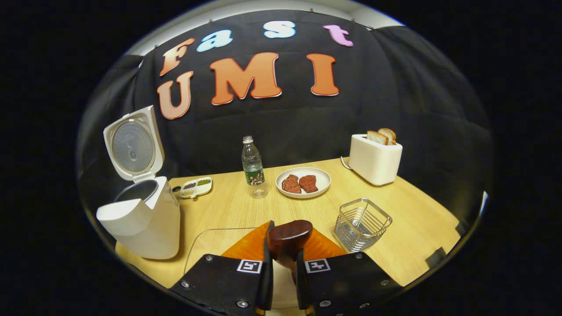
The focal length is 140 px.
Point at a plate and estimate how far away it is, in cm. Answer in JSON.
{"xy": [301, 171], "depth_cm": 58.8}
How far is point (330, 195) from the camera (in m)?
0.421
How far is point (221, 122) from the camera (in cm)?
67.4
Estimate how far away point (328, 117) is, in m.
0.699
